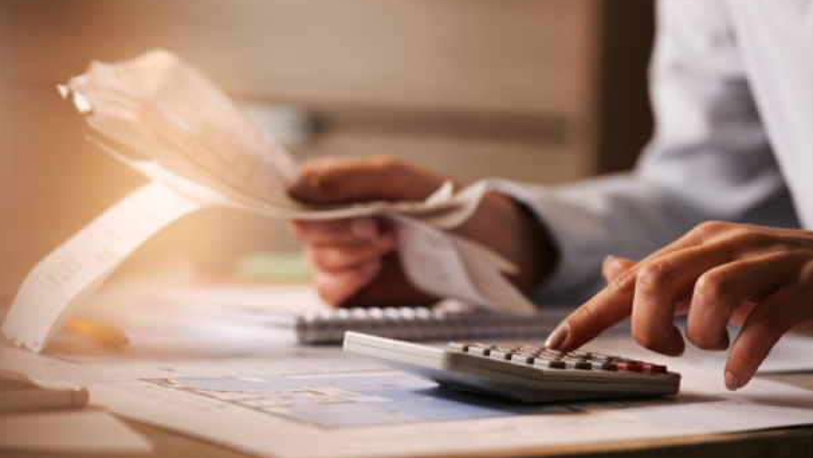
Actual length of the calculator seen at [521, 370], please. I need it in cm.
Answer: I make the calculator seen at [521, 370] about 14.2 cm.
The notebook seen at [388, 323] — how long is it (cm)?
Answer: Best guess, 19.7 cm.
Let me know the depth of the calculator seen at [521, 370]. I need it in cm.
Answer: That's 62.1 cm.
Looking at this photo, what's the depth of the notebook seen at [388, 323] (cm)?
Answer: Approximately 84.1 cm.
